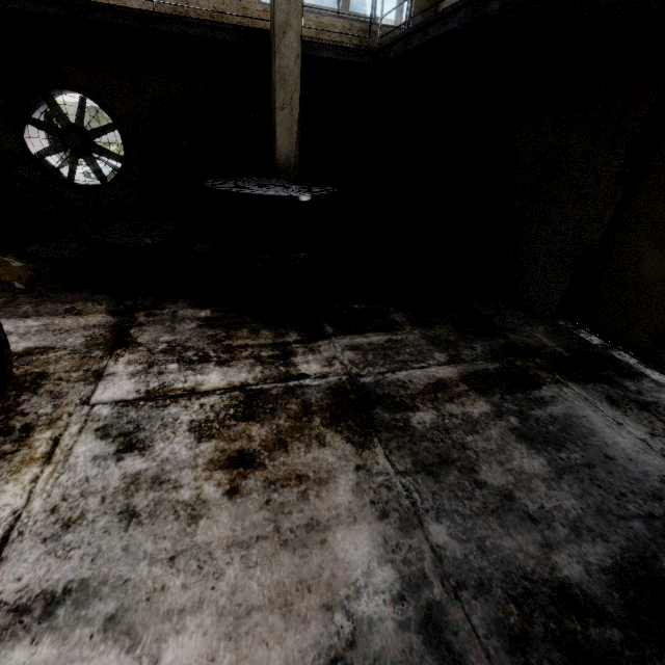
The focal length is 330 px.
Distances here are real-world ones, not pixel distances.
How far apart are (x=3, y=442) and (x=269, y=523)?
8.20ft

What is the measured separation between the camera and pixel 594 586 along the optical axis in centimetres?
225

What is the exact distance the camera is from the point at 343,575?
2.21m

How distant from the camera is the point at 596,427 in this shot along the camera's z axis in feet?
11.8

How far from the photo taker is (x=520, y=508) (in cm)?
271

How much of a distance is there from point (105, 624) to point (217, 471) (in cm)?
109

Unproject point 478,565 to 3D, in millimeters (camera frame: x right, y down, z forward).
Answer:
(1017, 1625, 2316)

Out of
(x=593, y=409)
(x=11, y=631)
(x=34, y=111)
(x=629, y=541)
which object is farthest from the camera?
(x=34, y=111)

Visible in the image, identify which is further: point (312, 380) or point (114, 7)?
point (114, 7)

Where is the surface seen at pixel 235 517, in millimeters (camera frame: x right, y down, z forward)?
(-726, 1386, 2484)

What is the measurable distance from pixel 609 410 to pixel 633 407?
0.36 metres

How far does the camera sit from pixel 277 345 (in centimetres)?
456

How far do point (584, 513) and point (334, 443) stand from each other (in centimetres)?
213

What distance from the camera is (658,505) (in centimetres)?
283

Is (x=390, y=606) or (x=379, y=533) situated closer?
(x=390, y=606)

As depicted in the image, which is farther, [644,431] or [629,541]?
[644,431]

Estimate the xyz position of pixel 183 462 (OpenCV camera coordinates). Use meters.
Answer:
(-1.28, 1.12, 2.86)

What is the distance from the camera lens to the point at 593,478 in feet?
9.91

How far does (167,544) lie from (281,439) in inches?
46.2

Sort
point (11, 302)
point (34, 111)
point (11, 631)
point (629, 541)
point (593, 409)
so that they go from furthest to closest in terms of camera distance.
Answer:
point (34, 111)
point (11, 302)
point (593, 409)
point (629, 541)
point (11, 631)

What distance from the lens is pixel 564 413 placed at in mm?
3771

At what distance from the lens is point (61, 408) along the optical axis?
3.29 metres

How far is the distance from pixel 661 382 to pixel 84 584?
6.44m
